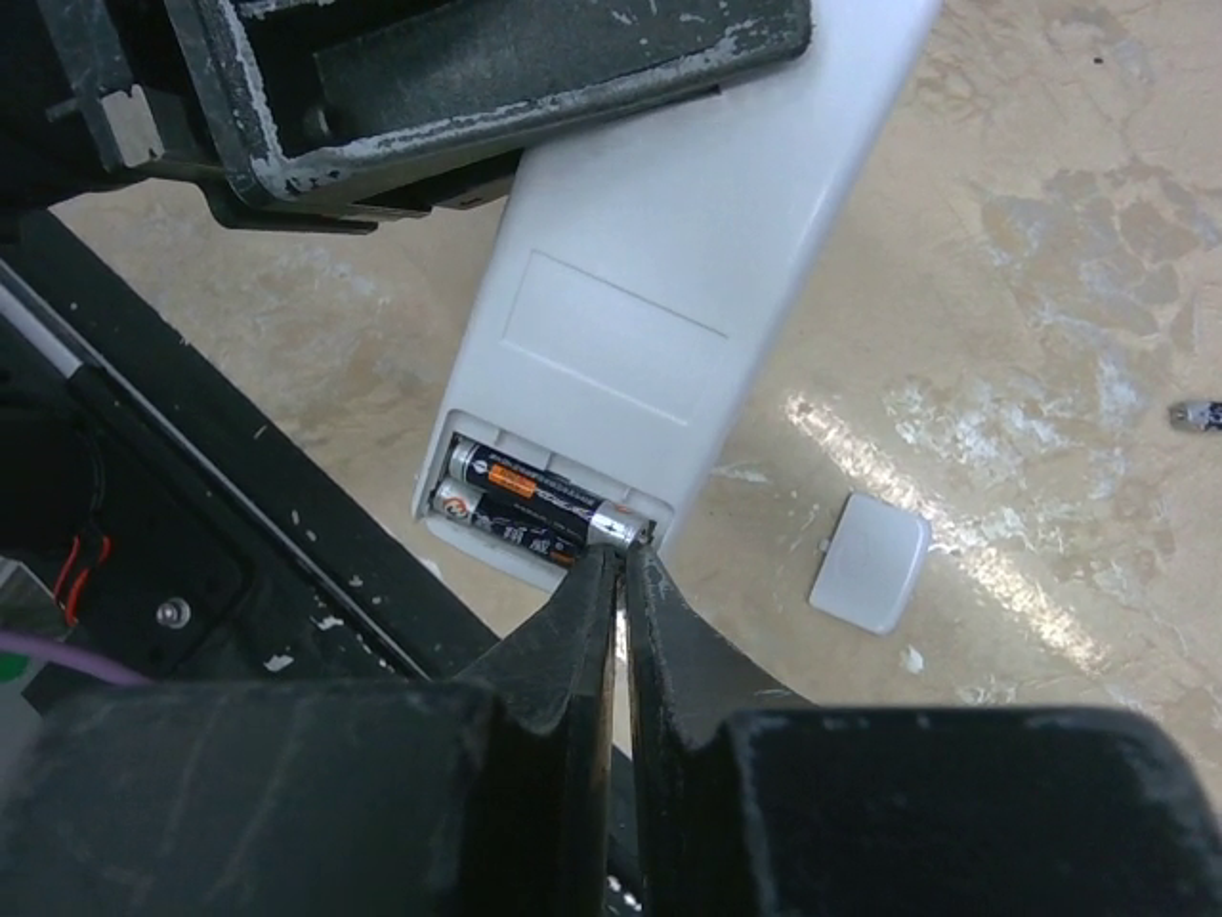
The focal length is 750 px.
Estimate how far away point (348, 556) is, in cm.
32.9
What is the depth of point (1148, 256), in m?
0.291
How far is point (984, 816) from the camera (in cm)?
3.0
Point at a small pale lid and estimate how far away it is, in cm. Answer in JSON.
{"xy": [881, 543], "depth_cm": 29.6}
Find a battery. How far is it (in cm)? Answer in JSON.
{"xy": [583, 516], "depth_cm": 14.0}
